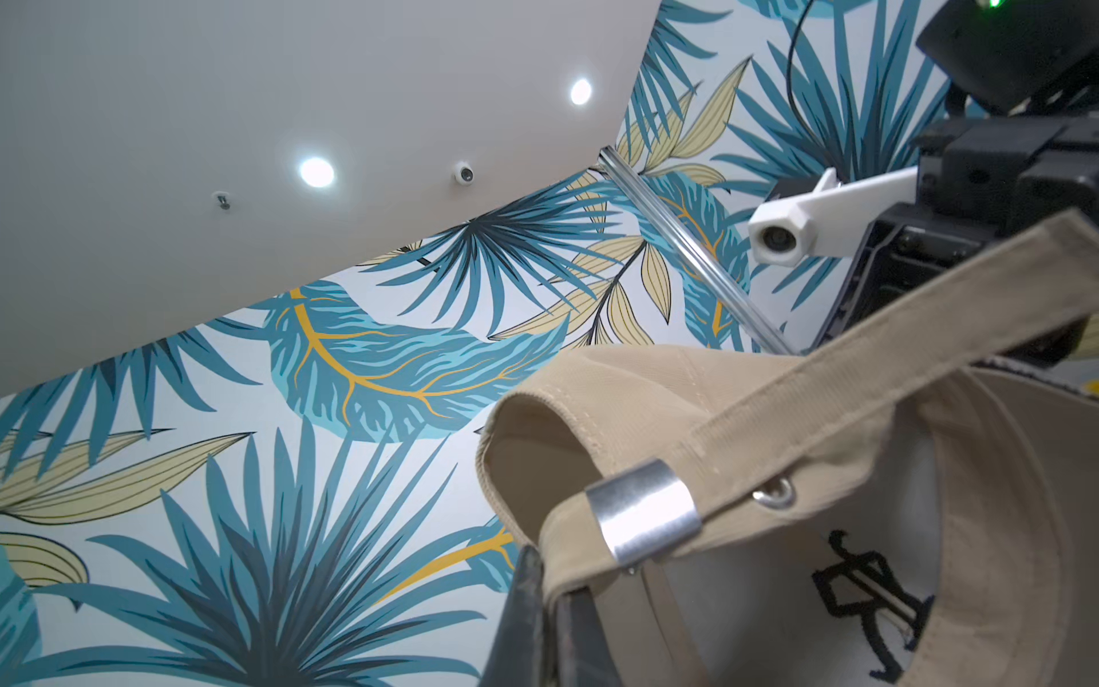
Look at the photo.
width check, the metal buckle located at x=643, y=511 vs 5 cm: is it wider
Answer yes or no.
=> no
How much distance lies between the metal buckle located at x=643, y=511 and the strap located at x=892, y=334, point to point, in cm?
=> 6.1 cm
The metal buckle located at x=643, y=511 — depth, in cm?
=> 8.0 cm
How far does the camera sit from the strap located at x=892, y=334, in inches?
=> 3.1 in
